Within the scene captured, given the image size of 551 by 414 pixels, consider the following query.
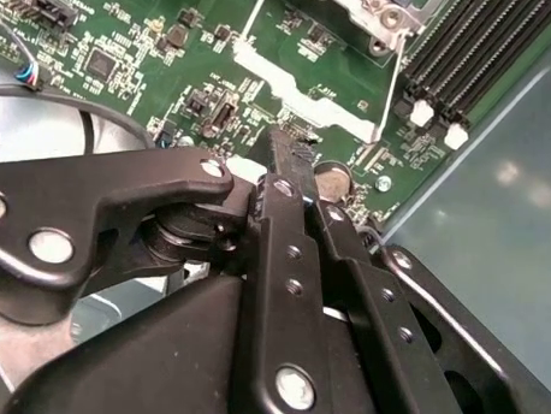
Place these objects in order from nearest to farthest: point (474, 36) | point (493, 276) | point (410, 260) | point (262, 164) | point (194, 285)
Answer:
point (194, 285) < point (410, 260) < point (262, 164) < point (493, 276) < point (474, 36)

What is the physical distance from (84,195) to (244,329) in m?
0.04

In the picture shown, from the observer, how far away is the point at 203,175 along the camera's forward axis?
0.11 m

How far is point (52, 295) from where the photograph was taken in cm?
6.4

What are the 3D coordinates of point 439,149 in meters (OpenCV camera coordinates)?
(0.080, -0.028, 0.237)

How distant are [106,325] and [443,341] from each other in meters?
0.12

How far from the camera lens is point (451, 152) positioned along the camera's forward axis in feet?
0.79

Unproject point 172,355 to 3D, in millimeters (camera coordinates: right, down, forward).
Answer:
(-14, 21, 67)

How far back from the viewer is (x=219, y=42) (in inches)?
8.10

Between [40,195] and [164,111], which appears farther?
[164,111]

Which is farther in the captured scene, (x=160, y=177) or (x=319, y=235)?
(x=319, y=235)

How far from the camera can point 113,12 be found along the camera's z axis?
19.7 cm

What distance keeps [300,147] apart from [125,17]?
0.336 ft

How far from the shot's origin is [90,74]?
210mm

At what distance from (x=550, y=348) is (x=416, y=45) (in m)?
0.13

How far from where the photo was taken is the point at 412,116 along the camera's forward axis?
20.9cm

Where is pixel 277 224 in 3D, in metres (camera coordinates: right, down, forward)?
(0.000, 0.004, 0.103)

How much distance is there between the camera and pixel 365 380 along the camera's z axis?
0.271 feet

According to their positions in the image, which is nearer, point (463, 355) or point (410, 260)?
point (463, 355)

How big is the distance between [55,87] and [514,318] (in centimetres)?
20.9

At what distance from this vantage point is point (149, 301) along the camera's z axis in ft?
0.57

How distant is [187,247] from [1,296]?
5.0 cm

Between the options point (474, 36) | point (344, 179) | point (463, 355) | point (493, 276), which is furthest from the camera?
point (344, 179)
